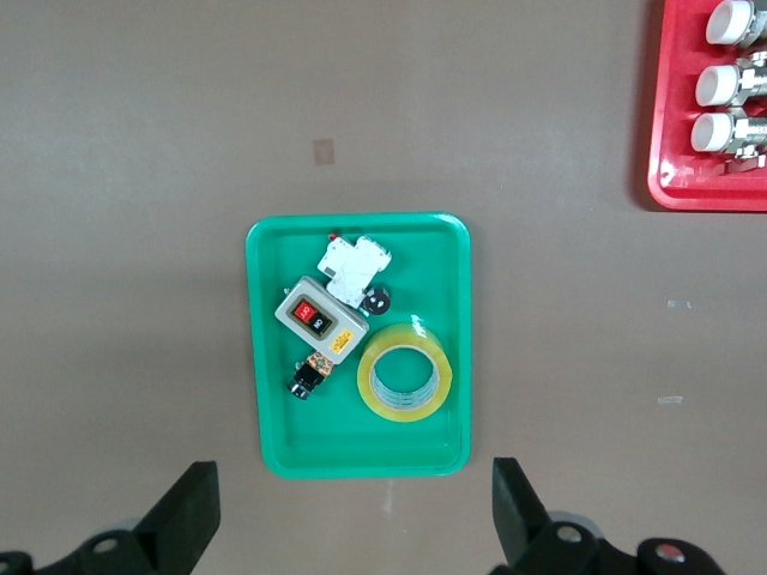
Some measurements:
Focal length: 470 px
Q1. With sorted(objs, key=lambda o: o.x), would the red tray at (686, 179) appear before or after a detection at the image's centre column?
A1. after

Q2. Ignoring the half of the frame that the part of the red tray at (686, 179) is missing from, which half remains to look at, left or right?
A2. right

